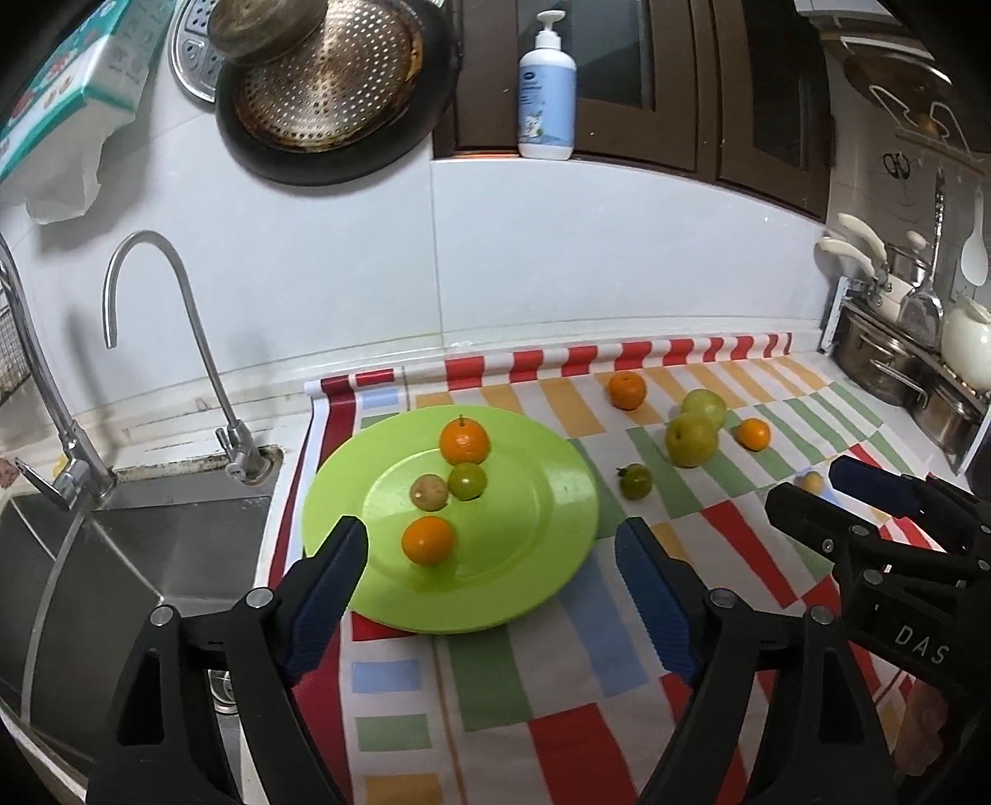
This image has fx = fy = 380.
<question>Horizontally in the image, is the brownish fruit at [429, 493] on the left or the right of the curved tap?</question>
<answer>right</answer>
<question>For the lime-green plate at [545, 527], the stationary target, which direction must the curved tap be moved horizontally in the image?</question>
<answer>right</answer>
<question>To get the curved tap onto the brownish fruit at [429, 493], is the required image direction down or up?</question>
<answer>down</answer>
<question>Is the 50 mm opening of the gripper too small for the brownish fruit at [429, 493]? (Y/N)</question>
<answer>N</answer>
